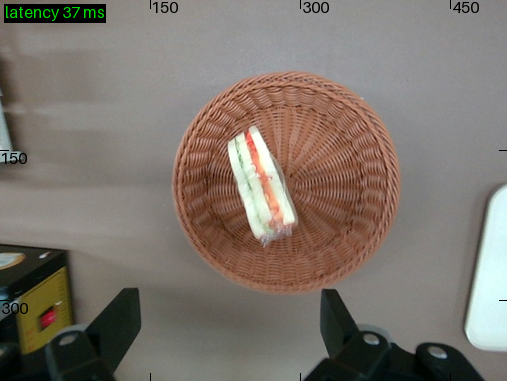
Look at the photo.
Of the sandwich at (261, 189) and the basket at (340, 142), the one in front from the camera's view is the sandwich.
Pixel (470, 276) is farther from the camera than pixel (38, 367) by 0.365 m.
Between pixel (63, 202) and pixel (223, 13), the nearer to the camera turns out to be pixel (223, 13).
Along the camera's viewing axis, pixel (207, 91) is 0.428 m out.
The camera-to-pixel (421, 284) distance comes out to 0.471 m.
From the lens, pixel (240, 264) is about 0.444 m away.
